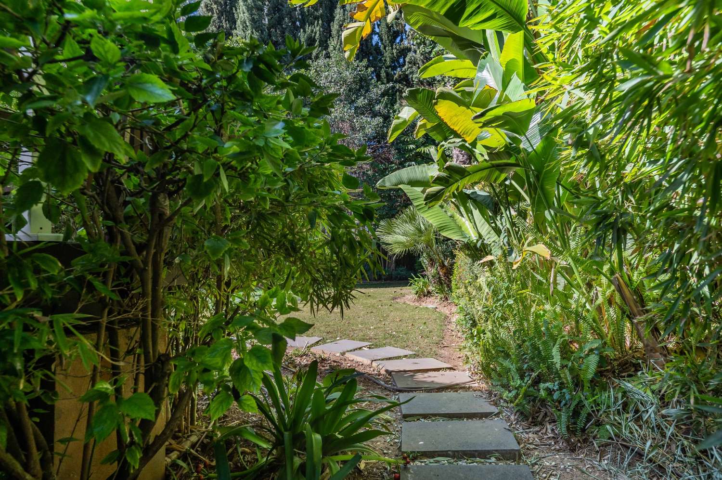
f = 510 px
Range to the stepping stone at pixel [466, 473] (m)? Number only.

2.57

